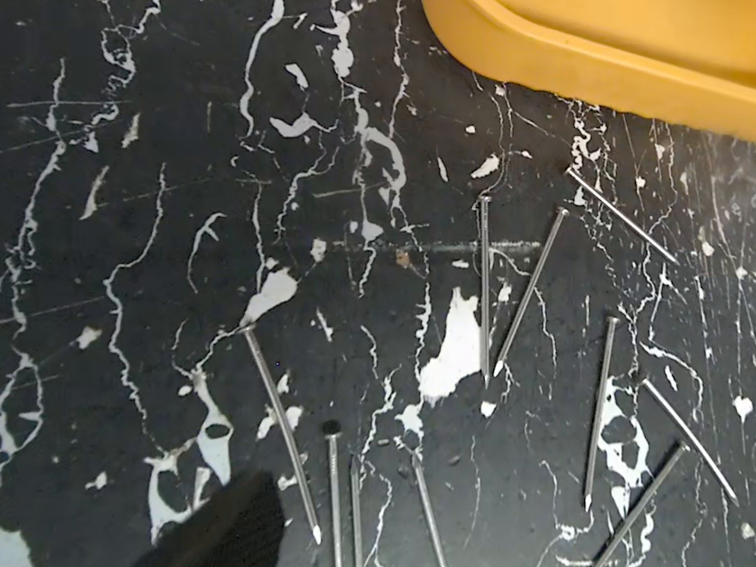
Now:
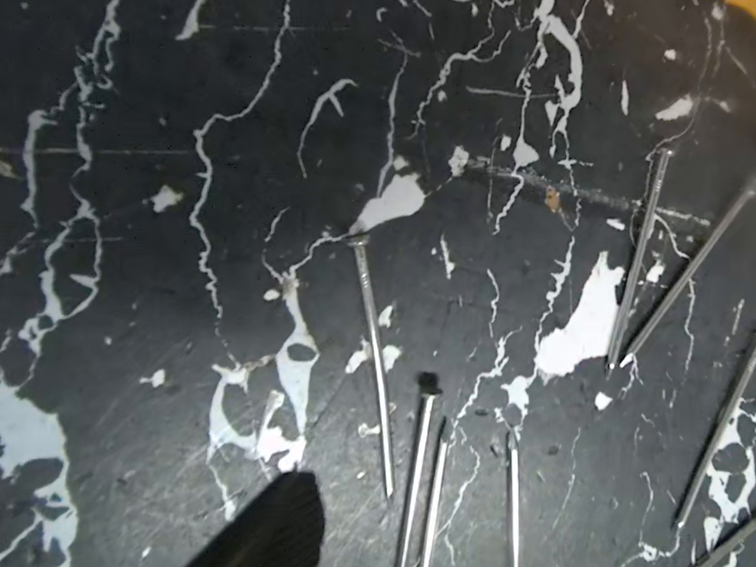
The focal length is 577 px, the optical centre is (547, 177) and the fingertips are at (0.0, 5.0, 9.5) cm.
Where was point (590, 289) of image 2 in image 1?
[452, 320]
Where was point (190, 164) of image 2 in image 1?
[104, 306]
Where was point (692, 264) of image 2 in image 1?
[533, 278]
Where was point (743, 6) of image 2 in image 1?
[514, 81]
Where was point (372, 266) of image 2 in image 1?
[263, 346]
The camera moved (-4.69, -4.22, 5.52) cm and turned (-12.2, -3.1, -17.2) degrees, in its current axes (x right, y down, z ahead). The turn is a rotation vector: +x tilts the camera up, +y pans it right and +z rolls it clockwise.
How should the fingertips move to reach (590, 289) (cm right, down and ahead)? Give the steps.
Match in image 1: (452, 320)
Lens distortion: small
With the camera's turn undone = (452, 320) rotated by (12.2, 3.1, 17.2) degrees = (467, 167)
Disparity in x = 467 - 590 = -123 px
Pixels from centre = 467 - 547 = -80 px
Depth = (focal length * move right - pixels from centre * move ahead) / disparity = (577 * (-4.69) - (-80) * 5.52) / (-123) = (-2706.13 - (-441.6)) / (-123) = -2264.53 / (-123) = 18.4 cm
Right of the camera: about 1.4 cm
Down from the camera: about 3.4 cm
Offset = (right, down, depth) - fingertips = (1.4, 3.4, 18.4) - (0.0, 5.0, 9.5) = (1.4, -1.6, 8.9) cm
Would the fingertips close on that exact spot? no
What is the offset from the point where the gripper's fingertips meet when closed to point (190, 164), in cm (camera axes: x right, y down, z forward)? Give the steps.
Match in image 1: (104, 306)
Lens distortion: small, but non-square pixels can throw off triangulation
Depth by eye: about 14.5 cm
Right of the camera = (x - centre x) * depth / focal length = (190 - 547) * 14.5 / 577 = -9.0 cm
Down from the camera = (y - centre y) * depth / focal length = (164 - 177) * 14.5 / 577 = -0.3 cm
Offset = (right, down, depth) - fingertips = (-9.0, -0.3, 14.5) - (0.0, 5.0, 9.5) = (-9.0, -5.3, 5.0) cm
Would the fingertips close on that exact spot? no
